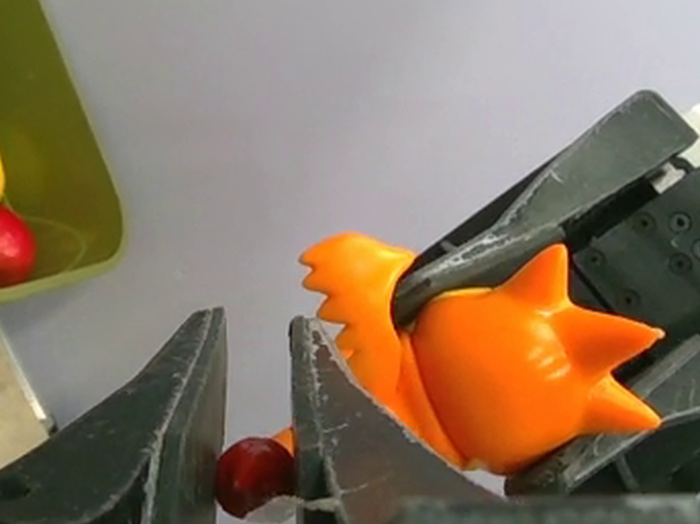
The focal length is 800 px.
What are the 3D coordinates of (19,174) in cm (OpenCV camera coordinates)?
(-30.5, -8.1, 71.2)

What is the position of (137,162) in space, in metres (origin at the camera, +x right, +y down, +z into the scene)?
(-0.199, -0.094, 0.731)

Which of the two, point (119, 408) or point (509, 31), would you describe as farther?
point (509, 31)

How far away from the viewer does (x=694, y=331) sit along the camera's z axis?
230mm

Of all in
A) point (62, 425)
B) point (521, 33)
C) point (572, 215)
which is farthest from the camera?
point (62, 425)

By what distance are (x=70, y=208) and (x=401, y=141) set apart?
304 mm

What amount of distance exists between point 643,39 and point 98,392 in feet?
1.967

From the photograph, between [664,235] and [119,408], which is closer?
[119,408]

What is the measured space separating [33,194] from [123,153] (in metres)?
0.090

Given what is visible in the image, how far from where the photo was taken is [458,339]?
0.514 ft

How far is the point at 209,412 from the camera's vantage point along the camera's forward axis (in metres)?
0.121

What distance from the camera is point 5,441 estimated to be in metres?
0.700

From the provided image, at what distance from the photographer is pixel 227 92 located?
70.1 centimetres

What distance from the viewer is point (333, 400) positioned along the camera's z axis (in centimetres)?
10.0

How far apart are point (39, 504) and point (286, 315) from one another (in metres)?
0.679

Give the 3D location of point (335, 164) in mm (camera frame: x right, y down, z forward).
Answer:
(-13, -87, 702)

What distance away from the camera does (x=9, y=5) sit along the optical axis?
2.275 feet

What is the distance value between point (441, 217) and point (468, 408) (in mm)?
550

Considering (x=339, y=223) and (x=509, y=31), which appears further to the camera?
(x=339, y=223)

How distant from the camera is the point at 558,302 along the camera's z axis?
0.159m

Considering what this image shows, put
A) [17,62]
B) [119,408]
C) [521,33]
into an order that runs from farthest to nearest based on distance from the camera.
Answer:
[17,62]
[521,33]
[119,408]

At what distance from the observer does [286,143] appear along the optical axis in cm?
70.4

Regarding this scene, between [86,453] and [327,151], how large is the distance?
628 mm
